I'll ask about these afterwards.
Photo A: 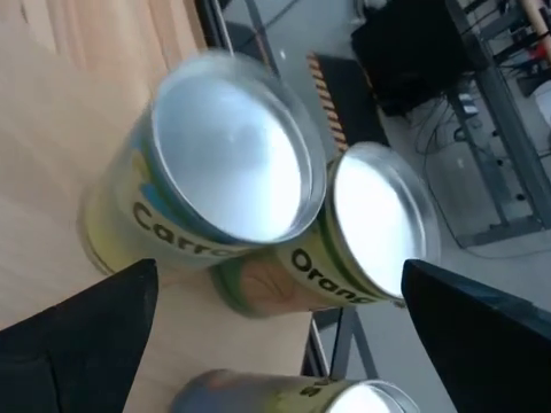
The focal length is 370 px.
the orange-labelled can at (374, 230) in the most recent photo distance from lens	15.4 centimetres.
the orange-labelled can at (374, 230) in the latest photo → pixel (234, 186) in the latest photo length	6.6 centimetres.
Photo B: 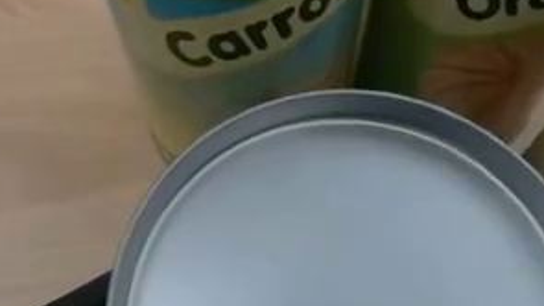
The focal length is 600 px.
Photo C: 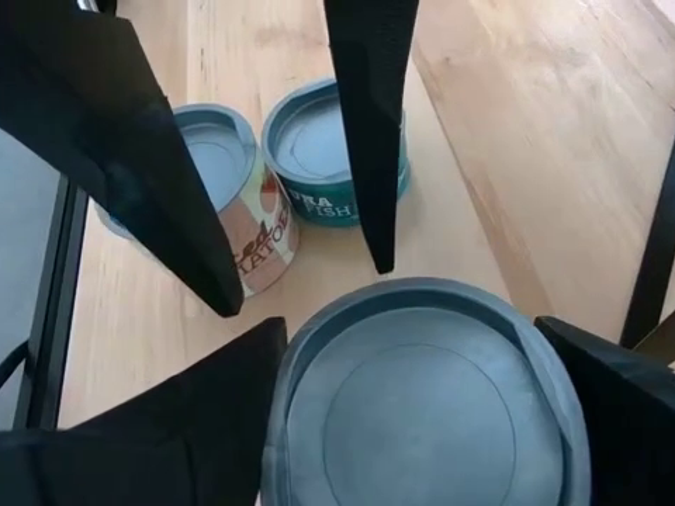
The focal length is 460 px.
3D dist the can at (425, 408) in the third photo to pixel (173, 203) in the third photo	6.5 centimetres.
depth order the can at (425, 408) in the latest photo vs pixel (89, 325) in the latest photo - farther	Pixel (89, 325) in the latest photo.
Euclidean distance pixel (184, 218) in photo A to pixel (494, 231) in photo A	290.0 centimetres.
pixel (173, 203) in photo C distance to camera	9.7 centimetres.
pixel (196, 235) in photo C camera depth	10.1 centimetres.
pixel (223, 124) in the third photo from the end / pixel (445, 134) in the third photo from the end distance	307.8 centimetres.
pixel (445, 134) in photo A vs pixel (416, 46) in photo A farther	Pixel (445, 134) in photo A.
